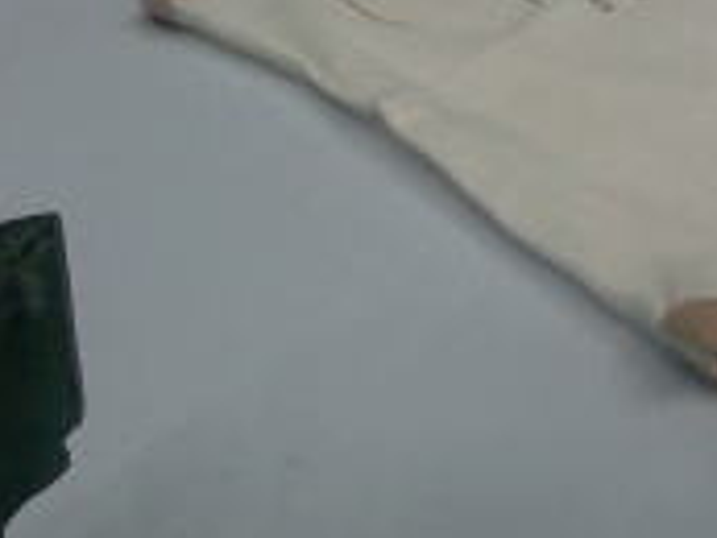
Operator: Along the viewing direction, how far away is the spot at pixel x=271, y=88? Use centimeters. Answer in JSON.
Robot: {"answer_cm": 24.4}
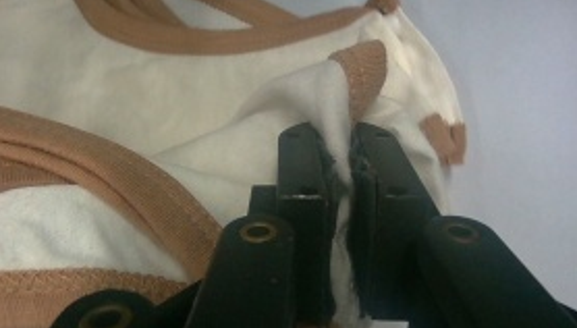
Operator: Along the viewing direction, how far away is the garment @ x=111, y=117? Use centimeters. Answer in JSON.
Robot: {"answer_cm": 18.6}
